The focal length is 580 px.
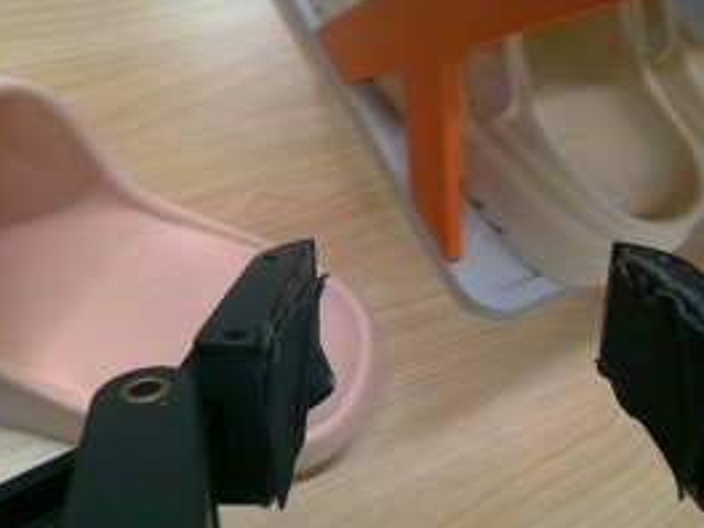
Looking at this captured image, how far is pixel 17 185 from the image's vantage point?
0.233 m

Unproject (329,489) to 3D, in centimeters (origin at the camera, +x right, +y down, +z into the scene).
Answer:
(-0.8, 8.6, 22.0)

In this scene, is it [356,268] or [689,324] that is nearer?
[689,324]

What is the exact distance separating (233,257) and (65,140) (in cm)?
7.6

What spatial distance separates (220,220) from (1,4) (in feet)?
0.510

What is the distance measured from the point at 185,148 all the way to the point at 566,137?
6.82 inches

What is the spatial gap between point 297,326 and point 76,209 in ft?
0.635

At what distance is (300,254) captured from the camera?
0.332ft

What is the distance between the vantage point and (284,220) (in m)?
0.269

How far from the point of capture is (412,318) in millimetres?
257

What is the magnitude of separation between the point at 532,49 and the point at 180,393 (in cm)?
23.4

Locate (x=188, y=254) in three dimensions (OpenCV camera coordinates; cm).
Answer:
(-6.9, -0.4, 25.3)

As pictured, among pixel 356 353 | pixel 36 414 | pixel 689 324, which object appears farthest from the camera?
pixel 356 353

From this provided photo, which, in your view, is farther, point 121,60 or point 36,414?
point 121,60

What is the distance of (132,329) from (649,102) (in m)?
0.244

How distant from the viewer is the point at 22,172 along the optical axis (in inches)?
9.10

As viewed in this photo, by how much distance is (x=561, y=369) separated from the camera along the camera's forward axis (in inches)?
10.15

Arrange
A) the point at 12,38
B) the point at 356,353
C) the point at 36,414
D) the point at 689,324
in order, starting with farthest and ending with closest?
the point at 12,38 → the point at 356,353 → the point at 36,414 → the point at 689,324

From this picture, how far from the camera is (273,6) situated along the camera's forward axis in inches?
12.91

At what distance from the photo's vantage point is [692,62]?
26.1 centimetres

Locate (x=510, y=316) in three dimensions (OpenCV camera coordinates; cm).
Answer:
(7.4, 2.4, 26.3)

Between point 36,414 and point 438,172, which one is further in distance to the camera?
point 438,172

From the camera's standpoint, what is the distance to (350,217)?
0.275 m
